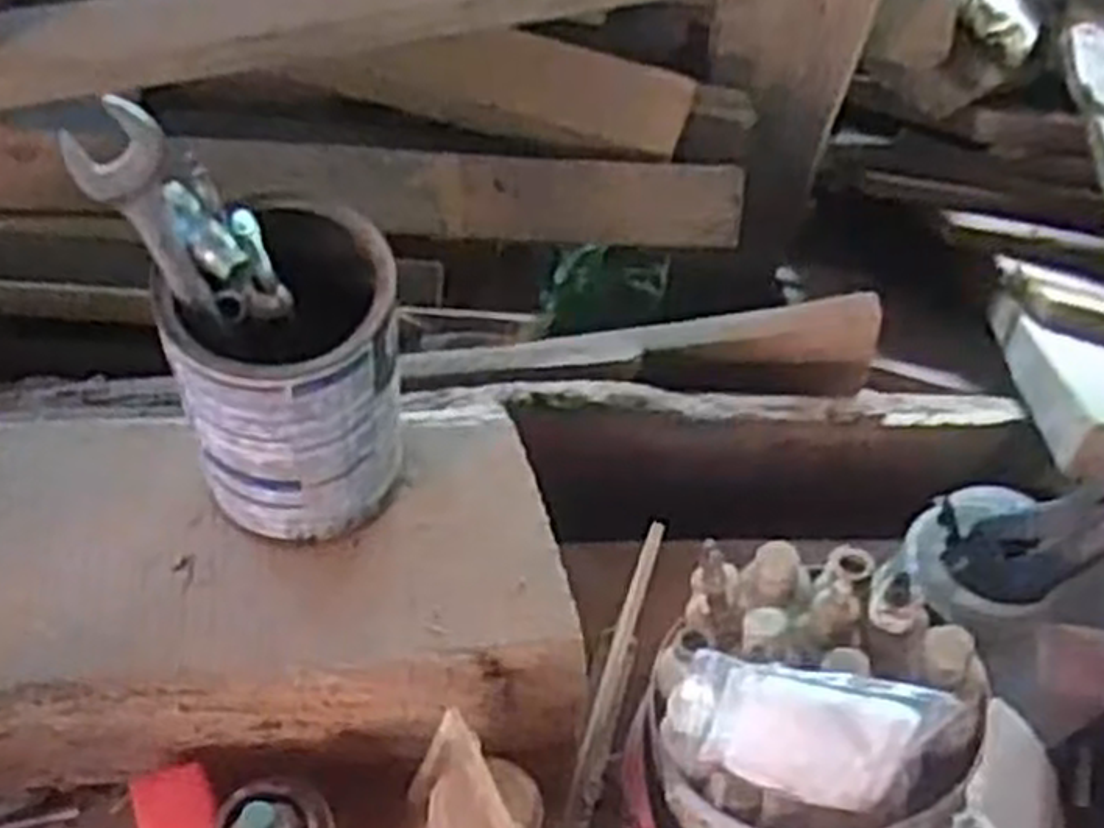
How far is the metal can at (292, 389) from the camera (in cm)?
67.8
